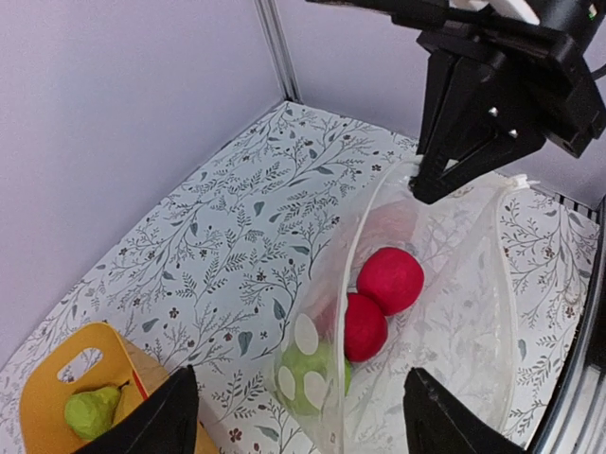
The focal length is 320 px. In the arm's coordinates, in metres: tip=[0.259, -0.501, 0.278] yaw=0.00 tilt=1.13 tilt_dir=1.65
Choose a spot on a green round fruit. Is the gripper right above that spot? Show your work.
Green round fruit: pixel (301, 373)
Going straight down, the gripper lands at: (345, 424)
Error right in the image: about -0.023 m
Error up in the image: about 0.033 m
Image right, in the arm's axes = (cos(yaw), sin(yaw)) = (cos(0.00), sin(0.00)) = (1.000, 0.000)
Image up, in the arm's axes = (-sin(yaw), cos(yaw)) = (0.000, 1.000)
Move = error right * image right + error up * image up = -0.023 * (1.000, 0.000) + 0.033 * (0.000, 1.000) = (-0.023, 0.033) m
Target = tip + move = (0.259, -0.501) + (-0.023, 0.033) = (0.236, -0.468) m
Length of the move = sqrt((-0.023)^2 + 0.033^2) = 0.040 m
Lined up (within 0.02 m)? 0.040 >= 0.02, so no
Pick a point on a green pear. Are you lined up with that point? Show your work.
Green pear: pixel (89, 409)
Going straight down, the gripper lands at: (345, 424)
Error right in the image: about -0.314 m
Error up in the image: about -0.013 m, after correcting for the viewing angle (in raw pixels, the point is above the landing spot)
Image right, in the arm's axes = (cos(yaw), sin(yaw)) = (cos(0.00), sin(0.00)) = (1.000, 0.000)
Image up, in the arm's axes = (-sin(yaw), cos(yaw)) = (0.000, 1.000)
Move = error right * image right + error up * image up = -0.314 * (1.000, 0.000) + (-0.013) * (0.000, 1.000) = (-0.314, -0.013) m
Target = tip + move = (0.259, -0.501) + (-0.314, -0.013) = (-0.055, -0.514) m
Length of the move = sqrt((-0.314)^2 + (-0.013)^2) = 0.314 m
Lined up (within 0.02 m)? 0.314 >= 0.02, so no
